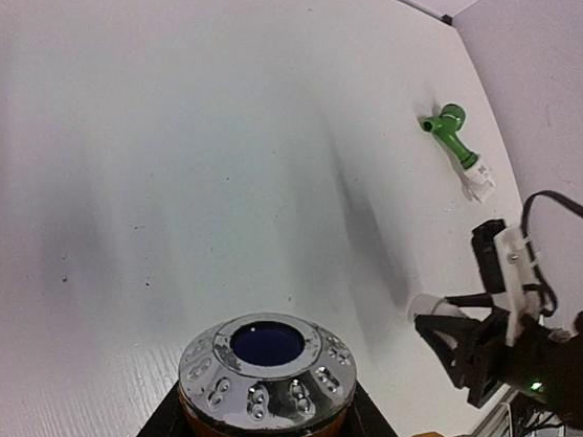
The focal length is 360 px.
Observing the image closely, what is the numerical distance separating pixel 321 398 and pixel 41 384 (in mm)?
210

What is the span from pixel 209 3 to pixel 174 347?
0.322m

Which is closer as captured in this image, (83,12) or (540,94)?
(83,12)

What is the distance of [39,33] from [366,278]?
371mm

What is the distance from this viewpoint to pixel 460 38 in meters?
0.665

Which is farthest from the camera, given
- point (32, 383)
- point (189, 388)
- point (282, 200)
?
point (282, 200)

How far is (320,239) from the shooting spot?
32.0cm

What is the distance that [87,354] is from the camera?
0.640 feet

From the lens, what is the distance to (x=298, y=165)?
0.324 metres

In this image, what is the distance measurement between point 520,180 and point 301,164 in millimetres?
577

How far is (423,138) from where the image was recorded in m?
0.456

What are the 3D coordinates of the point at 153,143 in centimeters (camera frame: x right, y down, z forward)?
(-10.5, -5.7, 25.3)

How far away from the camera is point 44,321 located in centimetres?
18.4

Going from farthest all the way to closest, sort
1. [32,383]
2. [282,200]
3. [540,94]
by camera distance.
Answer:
[540,94] → [282,200] → [32,383]

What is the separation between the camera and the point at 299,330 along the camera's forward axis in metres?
0.077

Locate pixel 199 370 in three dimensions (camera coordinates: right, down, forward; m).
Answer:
(-0.019, 0.032, 0.068)

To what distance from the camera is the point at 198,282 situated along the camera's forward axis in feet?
0.820

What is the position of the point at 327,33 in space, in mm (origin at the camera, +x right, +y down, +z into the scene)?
(46, -228, 399)

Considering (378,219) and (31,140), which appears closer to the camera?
(31,140)

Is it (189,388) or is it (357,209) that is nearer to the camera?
(189,388)

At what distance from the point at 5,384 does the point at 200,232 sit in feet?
0.590

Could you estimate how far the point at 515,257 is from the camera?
23.0 cm
